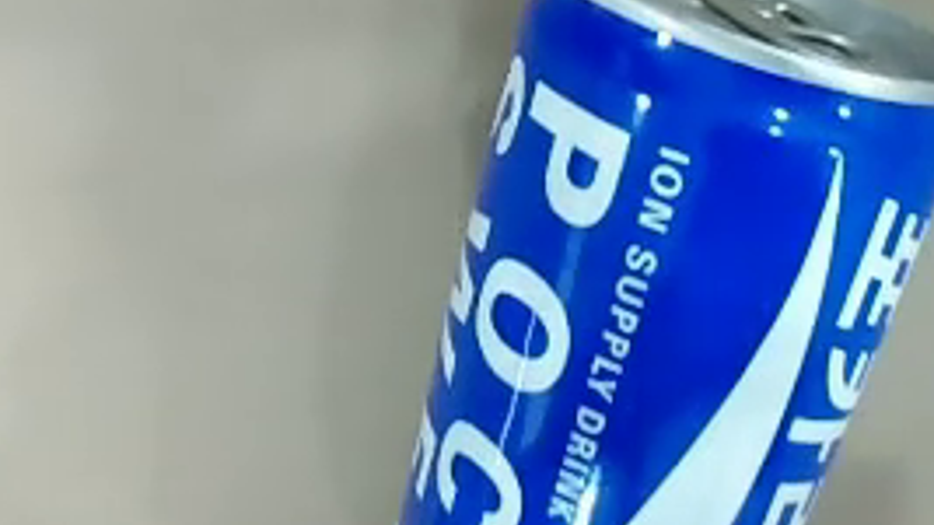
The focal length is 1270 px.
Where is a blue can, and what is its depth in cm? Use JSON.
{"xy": [718, 134], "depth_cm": 12.1}
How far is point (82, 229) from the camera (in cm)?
19.2
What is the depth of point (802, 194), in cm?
12.4
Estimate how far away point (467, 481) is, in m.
0.147
